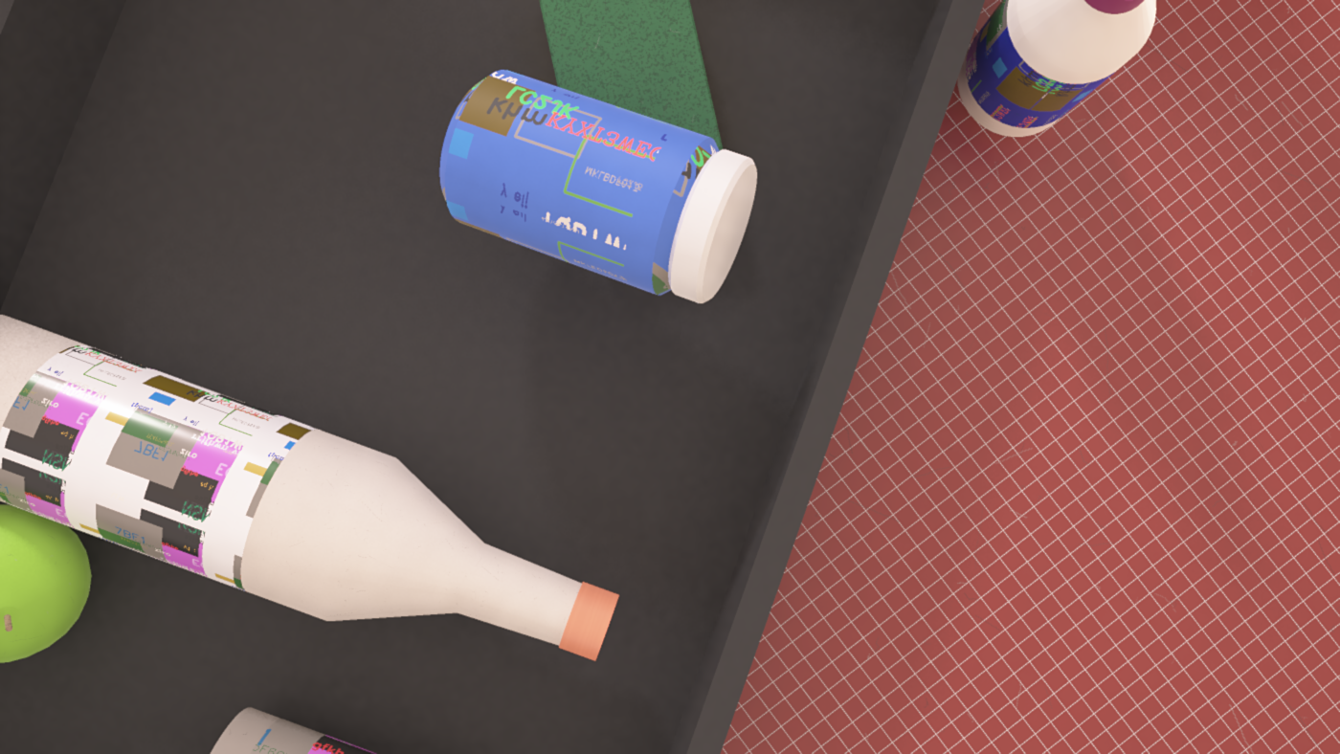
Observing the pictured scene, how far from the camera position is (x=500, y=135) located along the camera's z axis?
43.5cm

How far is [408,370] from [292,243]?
84mm

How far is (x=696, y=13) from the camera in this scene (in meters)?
0.538

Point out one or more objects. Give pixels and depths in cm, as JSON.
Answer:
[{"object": "bottle", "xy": [256, 498], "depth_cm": 44.7}]

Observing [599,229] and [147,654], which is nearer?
[599,229]

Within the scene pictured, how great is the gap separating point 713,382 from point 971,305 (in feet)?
0.431

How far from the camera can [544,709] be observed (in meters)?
0.516

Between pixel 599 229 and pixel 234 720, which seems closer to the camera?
pixel 599 229

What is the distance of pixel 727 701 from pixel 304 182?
1.035ft

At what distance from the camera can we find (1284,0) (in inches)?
21.38

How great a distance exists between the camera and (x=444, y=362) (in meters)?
0.526

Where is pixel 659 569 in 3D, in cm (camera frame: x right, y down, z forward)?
(-0.5, 9.2, 52.0)

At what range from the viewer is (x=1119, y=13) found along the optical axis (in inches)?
16.56

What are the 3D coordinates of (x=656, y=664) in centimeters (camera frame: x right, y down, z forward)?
(-0.7, 13.6, 51.7)

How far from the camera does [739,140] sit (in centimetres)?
53.4

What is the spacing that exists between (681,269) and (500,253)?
0.134m

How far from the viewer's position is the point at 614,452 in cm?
52.4

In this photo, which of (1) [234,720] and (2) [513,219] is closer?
(2) [513,219]
